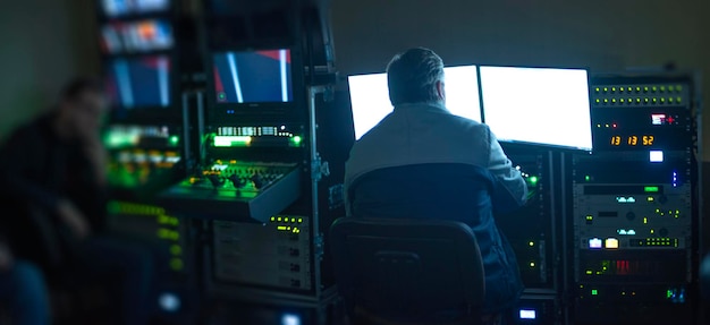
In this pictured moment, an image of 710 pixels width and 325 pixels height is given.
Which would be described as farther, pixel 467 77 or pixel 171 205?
pixel 467 77

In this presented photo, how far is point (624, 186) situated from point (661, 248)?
0.22 metres

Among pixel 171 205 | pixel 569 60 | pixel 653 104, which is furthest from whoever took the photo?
pixel 569 60

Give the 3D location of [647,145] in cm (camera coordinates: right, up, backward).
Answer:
(86, 5, -226)

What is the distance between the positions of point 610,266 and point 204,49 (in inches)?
61.5

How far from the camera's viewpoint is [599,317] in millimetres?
2348

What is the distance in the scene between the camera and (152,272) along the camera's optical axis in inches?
51.2

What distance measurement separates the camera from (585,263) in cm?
233

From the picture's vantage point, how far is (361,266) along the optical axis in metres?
1.66

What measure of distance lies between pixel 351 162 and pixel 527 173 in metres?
0.75

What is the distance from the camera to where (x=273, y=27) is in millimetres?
1329

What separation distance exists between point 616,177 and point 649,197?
11 cm

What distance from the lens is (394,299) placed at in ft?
5.48

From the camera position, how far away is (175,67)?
1.19 metres

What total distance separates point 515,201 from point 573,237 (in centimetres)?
65

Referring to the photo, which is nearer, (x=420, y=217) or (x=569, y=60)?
(x=420, y=217)

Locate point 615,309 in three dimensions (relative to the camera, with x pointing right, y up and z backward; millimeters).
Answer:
(796, -451, -2334)

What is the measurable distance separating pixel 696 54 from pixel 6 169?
6.32 ft

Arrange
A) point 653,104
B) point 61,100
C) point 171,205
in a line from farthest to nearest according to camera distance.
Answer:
point 653,104 → point 171,205 → point 61,100

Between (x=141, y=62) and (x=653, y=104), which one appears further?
(x=653, y=104)

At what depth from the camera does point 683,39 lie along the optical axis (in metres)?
2.30

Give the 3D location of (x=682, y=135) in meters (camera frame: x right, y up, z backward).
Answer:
(0.96, 0.08, -2.23)

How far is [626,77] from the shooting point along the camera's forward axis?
2.26 m
